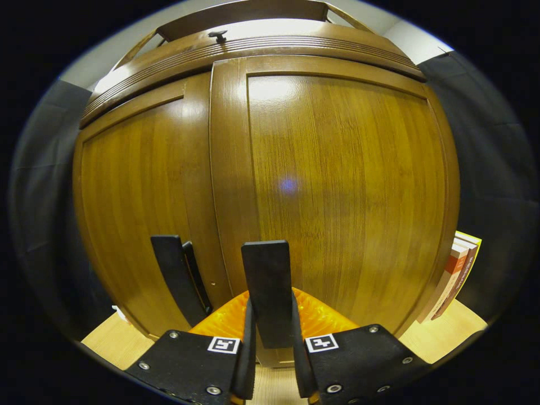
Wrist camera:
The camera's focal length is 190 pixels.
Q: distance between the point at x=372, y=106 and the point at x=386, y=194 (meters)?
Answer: 0.098
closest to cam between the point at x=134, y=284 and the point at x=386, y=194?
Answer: point at x=386, y=194
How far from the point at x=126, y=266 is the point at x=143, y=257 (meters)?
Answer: 0.048
